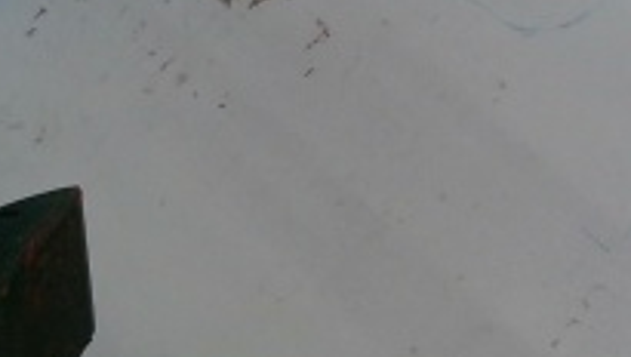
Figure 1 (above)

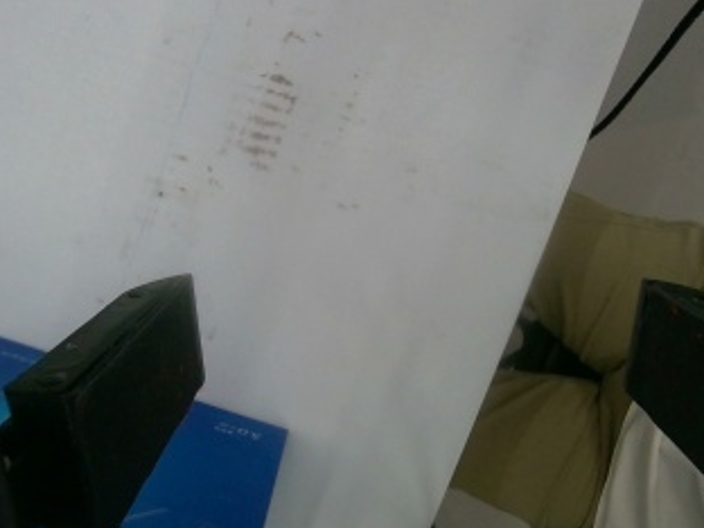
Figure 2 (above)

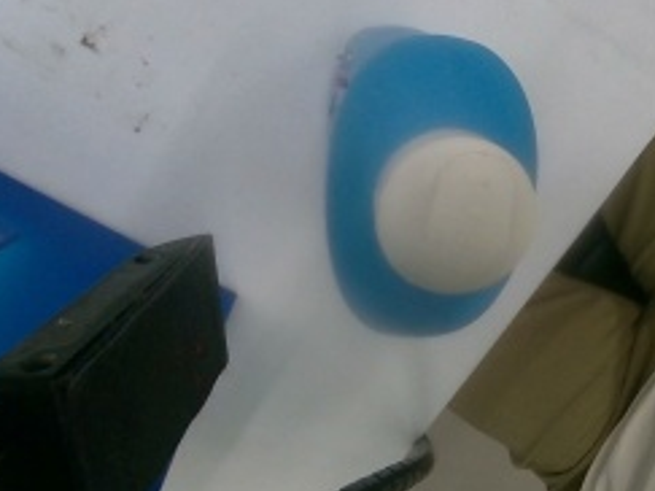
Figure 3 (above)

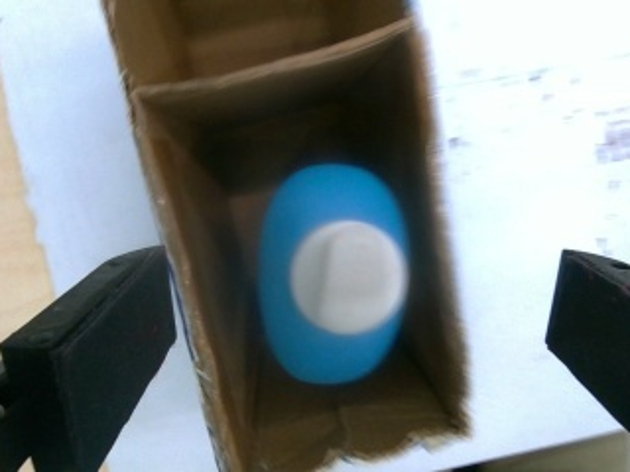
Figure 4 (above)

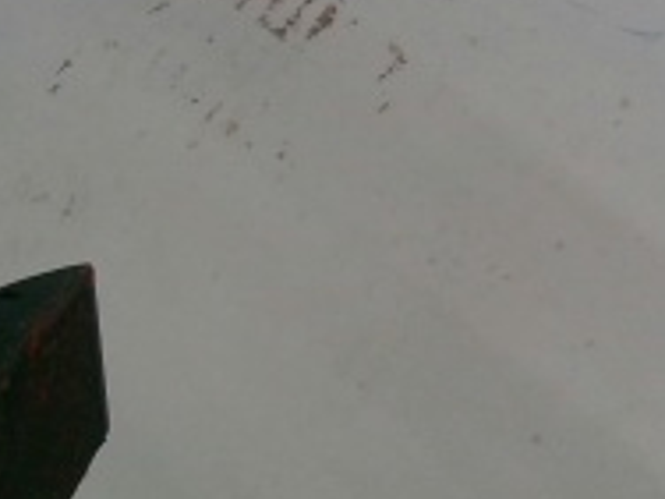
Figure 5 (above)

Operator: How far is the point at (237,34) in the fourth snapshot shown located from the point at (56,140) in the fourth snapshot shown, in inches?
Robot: The distance from the point at (237,34) in the fourth snapshot shown to the point at (56,140) in the fourth snapshot shown is 6.0 in.
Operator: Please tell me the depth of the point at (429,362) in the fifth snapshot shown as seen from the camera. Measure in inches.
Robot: In camera coordinates, the point at (429,362) in the fifth snapshot shown has a depth of 12.0 in.
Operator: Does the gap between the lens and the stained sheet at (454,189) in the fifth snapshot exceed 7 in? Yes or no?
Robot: yes
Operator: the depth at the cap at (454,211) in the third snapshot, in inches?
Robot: Relative to the camera, the cap at (454,211) in the third snapshot sits at a depth of 4.4 in.
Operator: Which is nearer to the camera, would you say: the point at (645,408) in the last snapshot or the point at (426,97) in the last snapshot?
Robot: Between the point at (645,408) in the last snapshot and the point at (426,97) in the last snapshot, the one that comes first in depth is the point at (645,408) in the last snapshot.
